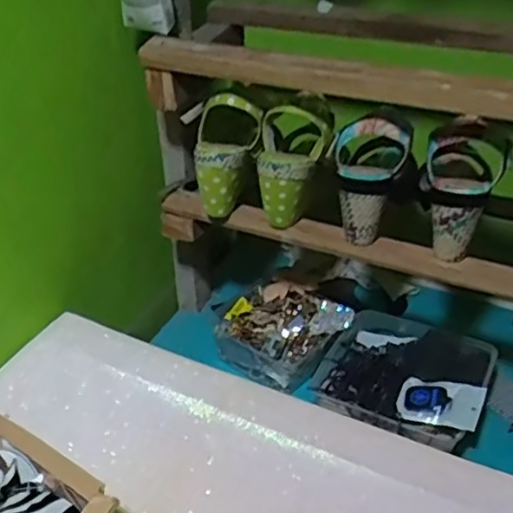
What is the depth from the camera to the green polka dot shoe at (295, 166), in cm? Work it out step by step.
Edges: (301, 105), (280, 230)
Physical span parallel to the image plane: about 14.8 cm
Span in pixels = sqrt((301 - 280)^2 + (230 - 105)^2) = 127 px
Focal length: about 650 px
Distance = focal length * physical span / span in pixels = 650 * 14.8 / 127 = 75.7 cm
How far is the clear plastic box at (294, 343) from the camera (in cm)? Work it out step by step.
Edges: (315, 293), (248, 377)
Physical span parallel to the image plane: about 15.8 cm
Span in pixels = sqrt((315 - 248)^2 + (377 - 293)^2) = 107 px
Distance = focal length * physical span / span in pixels = 650 * 15.8 / 107 = 96.0 cm
